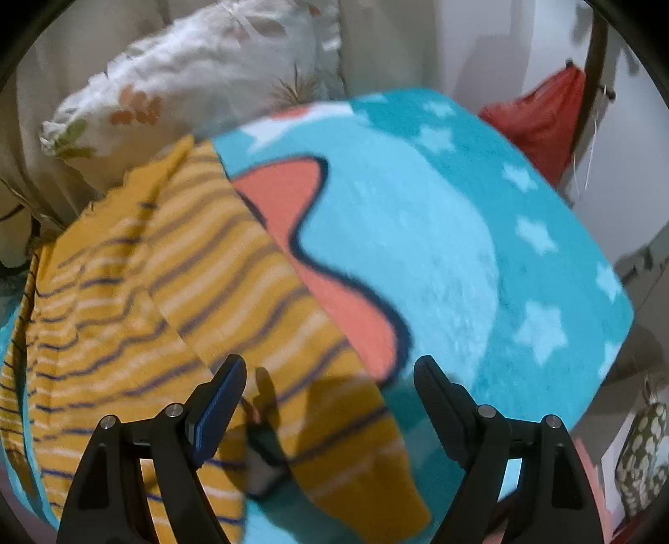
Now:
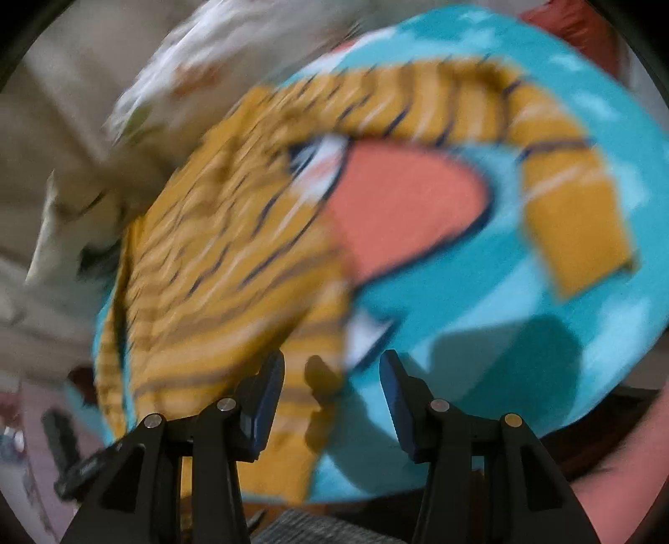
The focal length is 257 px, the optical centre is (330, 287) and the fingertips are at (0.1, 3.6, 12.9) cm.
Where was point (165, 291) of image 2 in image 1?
[64, 351]
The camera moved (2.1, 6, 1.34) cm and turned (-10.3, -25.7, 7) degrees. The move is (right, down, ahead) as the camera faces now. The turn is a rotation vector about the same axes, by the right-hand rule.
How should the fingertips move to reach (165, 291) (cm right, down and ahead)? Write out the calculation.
Same point in image 1: (64, 351)
Lens distortion: too large to triangulate
Estimated depth ≈ 26.8 cm
Right of the camera ≈ -20.3 cm
Down from the camera ≈ 0.5 cm
From the fingertips = (right, down, depth) - fingertips = (-20.3, 0.5, 26.8) - (0.1, 3.6, 12.9) = (-20.4, -3.1, 13.9) cm
Would the fingertips close on that exact spot? no
